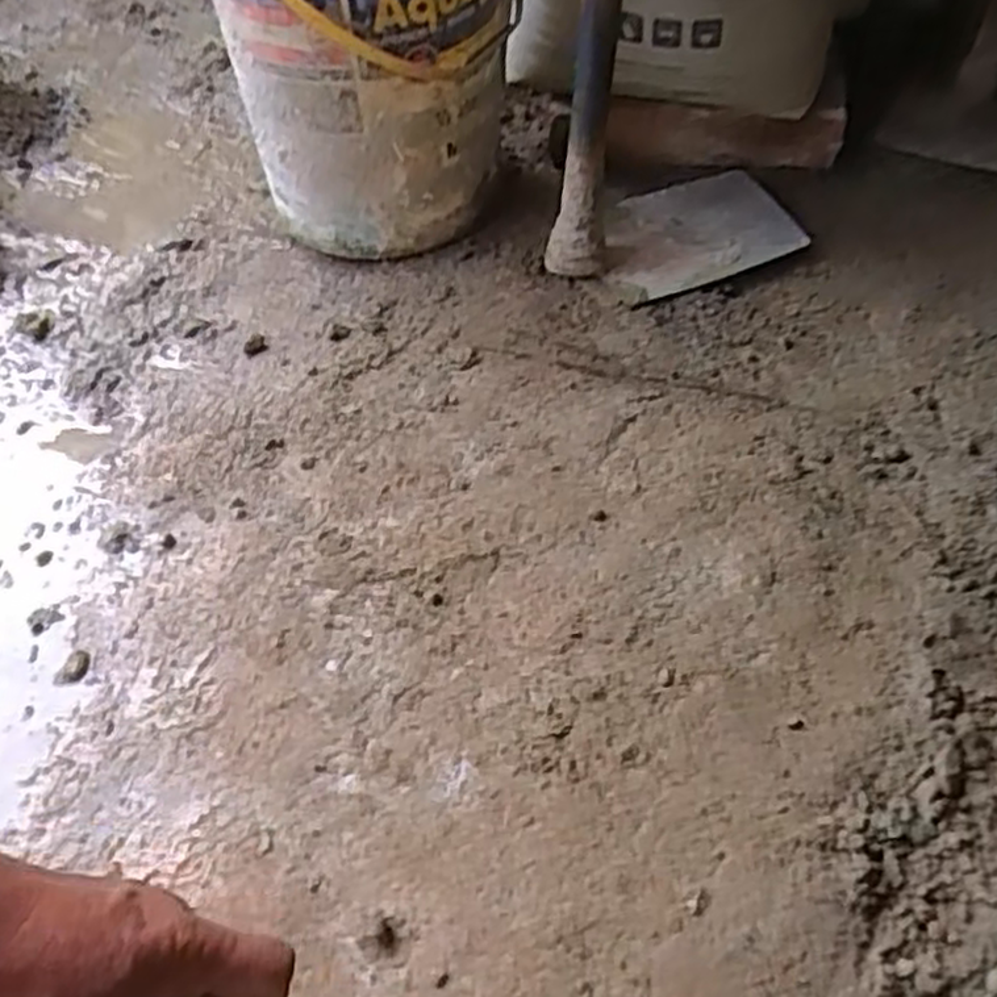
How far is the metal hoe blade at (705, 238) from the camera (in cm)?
103.5
